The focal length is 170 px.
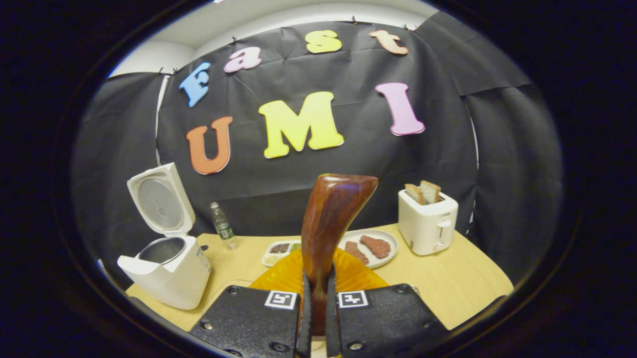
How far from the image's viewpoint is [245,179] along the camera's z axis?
27.96 inches

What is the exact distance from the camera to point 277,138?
0.69m

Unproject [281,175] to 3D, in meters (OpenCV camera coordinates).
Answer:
(-0.162, -0.016, 0.705)

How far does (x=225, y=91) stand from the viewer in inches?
25.62

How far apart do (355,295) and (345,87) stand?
80.3 centimetres

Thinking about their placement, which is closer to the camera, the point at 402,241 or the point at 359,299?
the point at 359,299

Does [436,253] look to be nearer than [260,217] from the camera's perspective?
Yes

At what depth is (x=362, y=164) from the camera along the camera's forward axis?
0.67 meters

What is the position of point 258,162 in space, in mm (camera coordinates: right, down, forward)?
(-272, -85, 703)

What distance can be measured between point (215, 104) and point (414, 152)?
1.02 meters

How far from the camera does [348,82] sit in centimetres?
63.2

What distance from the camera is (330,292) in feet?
0.23

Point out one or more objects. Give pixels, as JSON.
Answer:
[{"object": "light wooden desk", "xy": [449, 281]}, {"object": "white rice cooker", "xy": [168, 274]}, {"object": "small clear plastic bottle", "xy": [221, 224]}]

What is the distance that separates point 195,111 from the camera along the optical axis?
2.037 ft

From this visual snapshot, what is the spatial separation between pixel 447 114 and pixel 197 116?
130.4 centimetres

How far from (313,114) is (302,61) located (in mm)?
370

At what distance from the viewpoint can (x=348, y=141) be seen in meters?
0.66

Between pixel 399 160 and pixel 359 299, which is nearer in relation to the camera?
pixel 359 299
